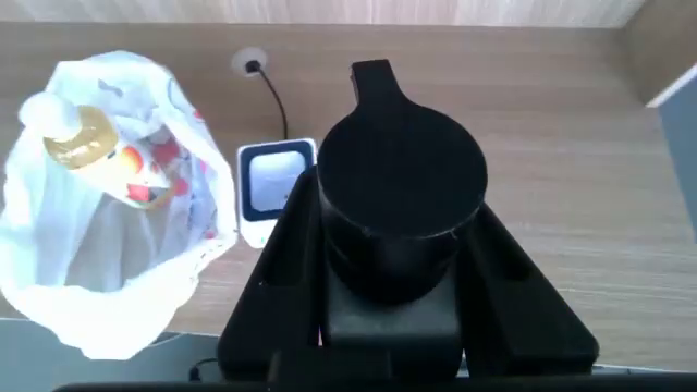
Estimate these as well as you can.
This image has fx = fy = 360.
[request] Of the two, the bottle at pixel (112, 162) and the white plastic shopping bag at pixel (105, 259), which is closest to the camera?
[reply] Should be the bottle.
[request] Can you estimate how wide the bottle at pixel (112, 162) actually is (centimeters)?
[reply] Maybe 5.9 cm.
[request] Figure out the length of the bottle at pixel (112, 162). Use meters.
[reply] Roughly 0.185 m at its longest.
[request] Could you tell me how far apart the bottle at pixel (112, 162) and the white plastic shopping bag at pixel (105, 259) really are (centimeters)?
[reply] I'd say 14.4 cm.
